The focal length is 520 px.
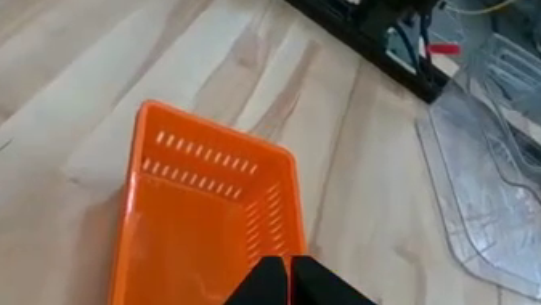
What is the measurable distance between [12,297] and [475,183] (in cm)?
43.3

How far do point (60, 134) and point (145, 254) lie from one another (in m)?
0.109

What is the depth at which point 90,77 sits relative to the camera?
16.41 inches

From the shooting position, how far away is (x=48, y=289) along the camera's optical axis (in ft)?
0.936

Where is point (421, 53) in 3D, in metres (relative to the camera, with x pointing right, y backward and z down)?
(0.211, -0.756, -0.137)

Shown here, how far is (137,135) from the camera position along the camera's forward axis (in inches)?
12.30

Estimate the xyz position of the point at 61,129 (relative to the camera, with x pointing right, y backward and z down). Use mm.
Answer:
(-148, -366, -16)

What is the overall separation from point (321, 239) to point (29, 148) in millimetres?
236

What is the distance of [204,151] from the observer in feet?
1.171

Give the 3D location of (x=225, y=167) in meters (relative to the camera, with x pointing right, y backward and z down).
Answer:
(-0.032, -0.367, 0.011)

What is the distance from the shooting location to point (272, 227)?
0.356m

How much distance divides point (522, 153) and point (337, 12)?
0.336 m

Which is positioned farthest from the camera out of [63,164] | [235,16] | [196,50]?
[235,16]

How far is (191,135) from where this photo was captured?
346mm

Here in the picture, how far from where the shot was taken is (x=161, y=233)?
34.2cm

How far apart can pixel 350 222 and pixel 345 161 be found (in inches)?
3.29

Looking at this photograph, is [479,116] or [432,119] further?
[432,119]

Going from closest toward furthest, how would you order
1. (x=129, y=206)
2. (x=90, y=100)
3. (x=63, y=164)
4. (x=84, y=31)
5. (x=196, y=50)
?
(x=129, y=206) < (x=63, y=164) < (x=90, y=100) < (x=84, y=31) < (x=196, y=50)

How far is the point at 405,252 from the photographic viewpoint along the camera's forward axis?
1.587ft

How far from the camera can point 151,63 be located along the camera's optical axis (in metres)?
0.472

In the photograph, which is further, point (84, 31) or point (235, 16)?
point (235, 16)

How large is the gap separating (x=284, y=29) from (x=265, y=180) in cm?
32.4

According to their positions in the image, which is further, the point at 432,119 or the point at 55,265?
the point at 432,119
